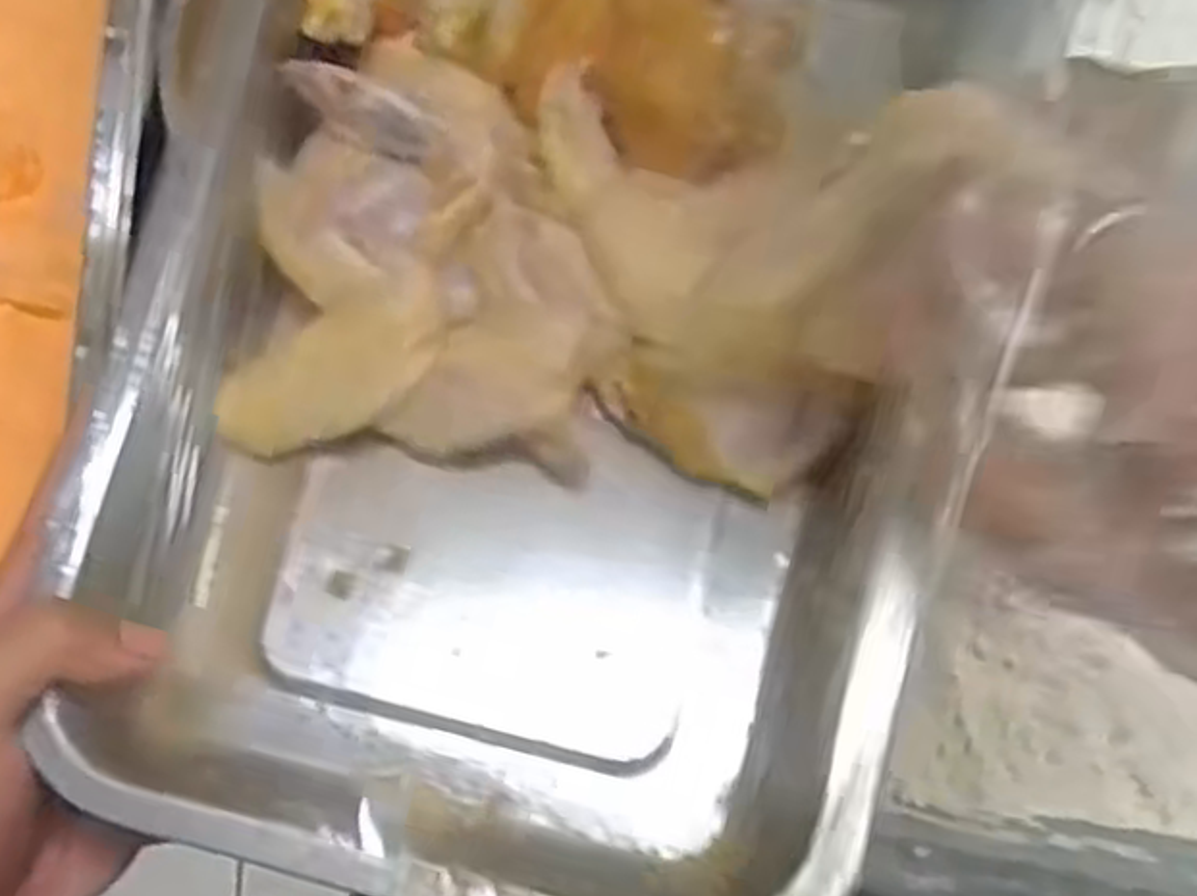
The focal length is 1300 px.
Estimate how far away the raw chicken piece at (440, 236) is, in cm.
37.6
